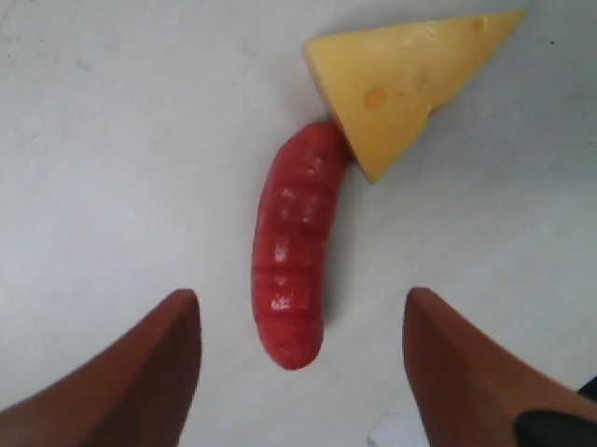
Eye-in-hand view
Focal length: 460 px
A vertical line starts at the photo's centre and slides sideways. To cross the cheese at <400, 84> before reaching a side edge, which way should it slide, left or right?
Answer:
right
In a horizontally flipped copy of this photo, which side would the sausage at <294, 251> be on compared with the cheese at <400, 84>, left or right?
Answer:
right
